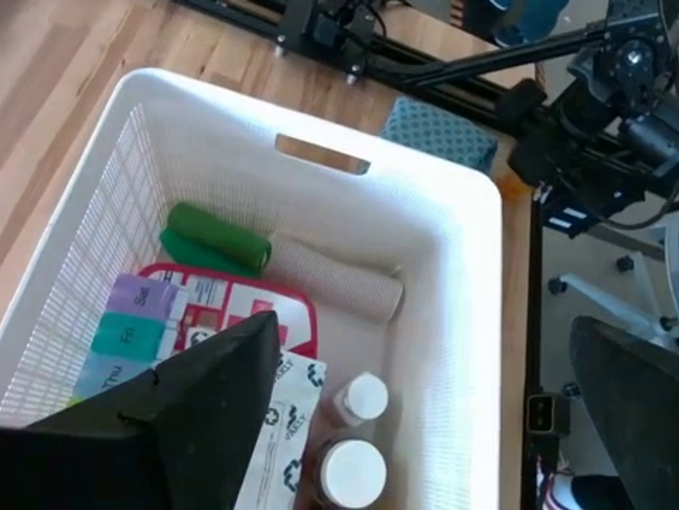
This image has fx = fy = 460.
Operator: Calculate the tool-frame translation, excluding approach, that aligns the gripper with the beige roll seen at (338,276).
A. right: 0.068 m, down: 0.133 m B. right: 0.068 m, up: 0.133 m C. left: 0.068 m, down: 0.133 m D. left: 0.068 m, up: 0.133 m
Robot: C. left: 0.068 m, down: 0.133 m
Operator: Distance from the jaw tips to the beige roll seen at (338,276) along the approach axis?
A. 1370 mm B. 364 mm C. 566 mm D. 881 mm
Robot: B. 364 mm
